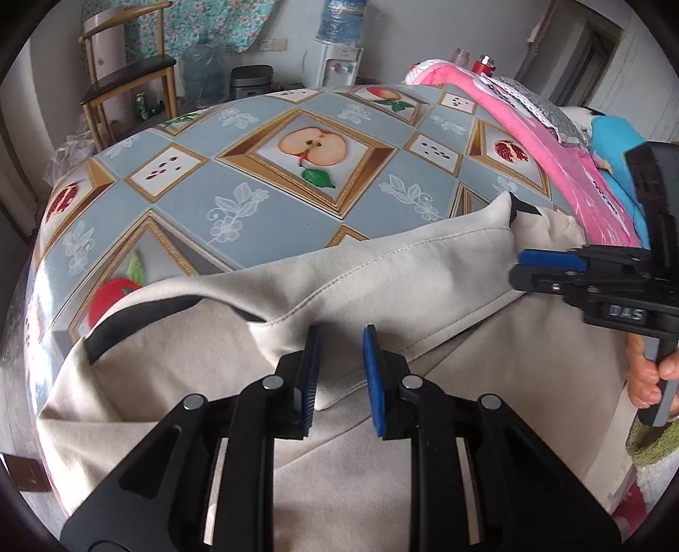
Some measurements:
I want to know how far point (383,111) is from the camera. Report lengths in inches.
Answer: Looks like 12.1 inches.
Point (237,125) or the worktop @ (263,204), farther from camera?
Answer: Point (237,125) is farther.
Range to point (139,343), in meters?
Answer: Point (139,343) sits about 0.103 meters away.
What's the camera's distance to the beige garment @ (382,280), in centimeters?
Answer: 12.8 centimeters from the camera.
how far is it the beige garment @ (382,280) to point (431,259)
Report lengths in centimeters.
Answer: I get 3.2 centimeters.
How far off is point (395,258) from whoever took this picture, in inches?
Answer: It's roughly 5.2 inches from the lens.
